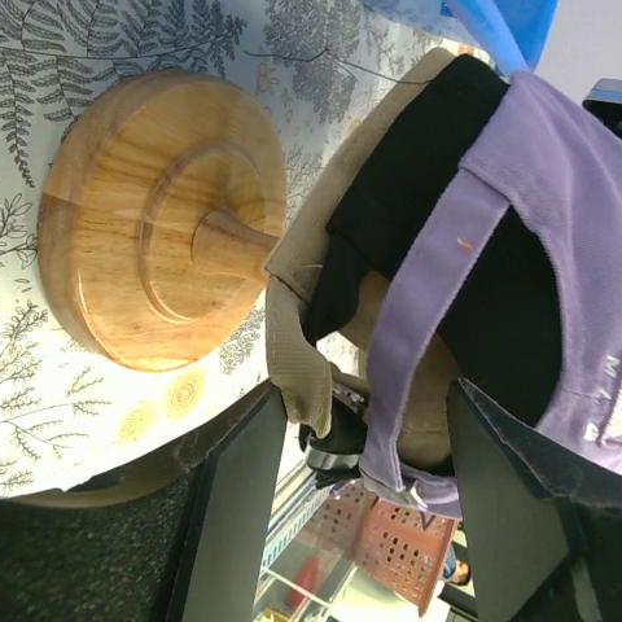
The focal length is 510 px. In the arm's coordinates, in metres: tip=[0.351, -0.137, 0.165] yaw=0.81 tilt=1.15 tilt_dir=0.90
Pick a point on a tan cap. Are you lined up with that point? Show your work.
Tan cap: at (294, 344)
Going straight down, the gripper lands at: (6, 250)
Error right in the picture ≈ -0.006 m (measured parallel to the ground, though from here the point appears right of the landing spot)
Error up in the picture ≈ 0.014 m (measured parallel to the ground, though from here the point appears below the landing spot)
Picture right, in the arm's axes = (cos(yaw), sin(yaw)) = (cos(0.81), sin(0.81)) = (0.689, 0.724)
Picture up, in the arm's axes = (-sin(yaw), cos(yaw)) = (-0.724, 0.689)
Move = error right × picture right + error up × picture up = -0.006 × (0.689, 0.724) + 0.014 × (-0.724, 0.689) = (-0.014, 0.005) m
New position = tip + move = (0.351, -0.137) + (-0.014, 0.005) = (0.337, -0.132) m
Length of the move = √((-0.014)² + 0.005²) = 0.015 m
Lined up (within 0.02 m)? 0.015 < 0.02, so yes
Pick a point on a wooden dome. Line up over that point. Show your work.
Wooden dome: at (154, 232)
Going straight down, the gripper lands at: (6, 250)
Error right in the picture ≈ 0.047 m
Error up in the picture ≈ -0.015 m (measured parallel to the ground, though from here the point appears above the landing spot)
Picture right, in the arm's axes = (cos(yaw), sin(yaw)) = (cos(0.81), sin(0.81)) = (0.689, 0.724)
Picture up, in the arm's axes = (-sin(yaw), cos(yaw)) = (-0.724, 0.689)
Move = error right × picture right + error up × picture up = 0.047 × (0.689, 0.724) + (-0.015) × (-0.724, 0.689) = (0.043, 0.024) m
New position = tip + move = (0.351, -0.137) + (0.043, 0.024) = (0.394, -0.113) m
Length of the move = √(0.043² + 0.024²) = 0.049 m
Lined up before the move (within 0.02 m)? 0.049 ≥ 0.02, so no
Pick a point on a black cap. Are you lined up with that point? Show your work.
Black cap: at (407, 195)
Going straight down, the gripper lands at: (6, 250)
Error right in the picture ≈ 0.041 m
Error up in the picture ≈ 0.038 m
Picture right, in the arm's axes = (cos(yaw), sin(yaw)) = (cos(0.81), sin(0.81)) = (0.689, 0.724)
Picture up, in the arm's axes = (-sin(yaw), cos(yaw)) = (-0.724, 0.689)
Move = error right × picture right + error up × picture up = 0.041 × (0.689, 0.724) + 0.038 × (-0.724, 0.689) = (0.001, 0.056) m
New position = tip + move = (0.351, -0.137) + (0.001, 0.056) = (0.352, -0.081) m
Length of the move = √(0.001² + 0.056²) = 0.056 m
Lined up (within 0.02 m)? 0.056 ≥ 0.02, so no
